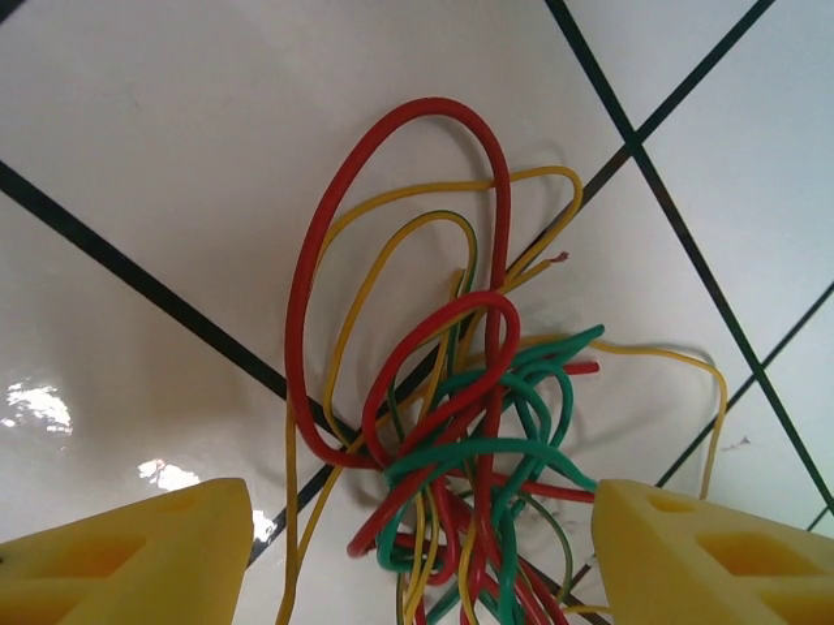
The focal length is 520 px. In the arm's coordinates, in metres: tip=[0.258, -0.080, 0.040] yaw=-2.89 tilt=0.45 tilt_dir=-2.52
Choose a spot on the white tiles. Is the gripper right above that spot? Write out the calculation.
White tiles: pixel (158, 171)
Going straight down, the gripper lands at: (382, 447)
Offset right in the image ≈ -0.036 m
Offset up in the image ≈ 0.058 m
Image right, in the arm's axes = (cos(yaw), sin(yaw)) = (cos(-2.89), sin(-2.89)) = (-0.969, -0.249)
Image up, in the arm's axes = (-sin(yaw), cos(yaw)) = (0.249, -0.969)
Move = offset right × image right + offset up × image up = -0.036 × (-0.969, -0.249) + 0.058 × (0.249, -0.969) = (0.049, -0.047) m
Target = tip + move = (0.258, -0.080) + (0.049, -0.047) = (0.307, -0.127) m
Length of the move = √(0.049² + (-0.047)²) = 0.068 m
Lined up (within 0.02 m)? 0.068 ≥ 0.02, so no
